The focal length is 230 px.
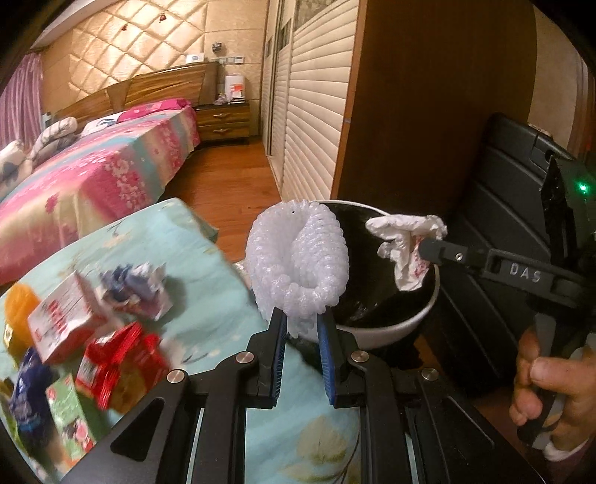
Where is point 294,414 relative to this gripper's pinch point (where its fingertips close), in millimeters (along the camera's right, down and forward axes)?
(-8, 103, 41)

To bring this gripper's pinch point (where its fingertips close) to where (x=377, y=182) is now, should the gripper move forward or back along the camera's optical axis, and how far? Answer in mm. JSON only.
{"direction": "forward", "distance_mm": 202}

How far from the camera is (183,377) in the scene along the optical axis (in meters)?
0.062

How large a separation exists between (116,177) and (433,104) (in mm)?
862

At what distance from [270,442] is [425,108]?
0.438 metres

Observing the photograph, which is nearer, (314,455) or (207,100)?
(314,455)

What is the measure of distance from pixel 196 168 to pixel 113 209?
870 mm

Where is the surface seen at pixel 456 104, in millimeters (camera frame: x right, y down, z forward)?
(243, -243, 251)

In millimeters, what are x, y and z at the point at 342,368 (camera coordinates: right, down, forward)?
(13, 37, 71)

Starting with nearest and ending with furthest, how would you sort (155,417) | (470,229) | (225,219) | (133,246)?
(155,417) < (133,246) < (470,229) < (225,219)

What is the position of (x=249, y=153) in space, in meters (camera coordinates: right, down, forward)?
(-0.381, -0.735, 1.503)

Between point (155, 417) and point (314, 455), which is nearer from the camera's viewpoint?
point (155, 417)

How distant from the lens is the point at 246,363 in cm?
6.9

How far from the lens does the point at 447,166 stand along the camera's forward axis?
0.331 m

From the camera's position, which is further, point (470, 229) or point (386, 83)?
point (470, 229)

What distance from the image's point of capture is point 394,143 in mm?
292

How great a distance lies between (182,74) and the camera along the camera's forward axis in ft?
3.618

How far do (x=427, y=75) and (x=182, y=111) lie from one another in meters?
1.457

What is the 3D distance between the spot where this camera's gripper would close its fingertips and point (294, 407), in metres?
0.109

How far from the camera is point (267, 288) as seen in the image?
0.114 meters

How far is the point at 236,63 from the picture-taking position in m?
1.169

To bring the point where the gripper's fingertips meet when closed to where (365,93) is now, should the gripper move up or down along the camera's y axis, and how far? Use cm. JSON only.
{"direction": "up", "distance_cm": 24.2}

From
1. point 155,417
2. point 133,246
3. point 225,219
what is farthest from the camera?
point 225,219

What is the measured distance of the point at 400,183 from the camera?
0.342m

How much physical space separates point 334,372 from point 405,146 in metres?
0.337

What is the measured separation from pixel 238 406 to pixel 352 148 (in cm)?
31.5

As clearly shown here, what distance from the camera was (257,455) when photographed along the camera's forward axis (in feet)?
0.452
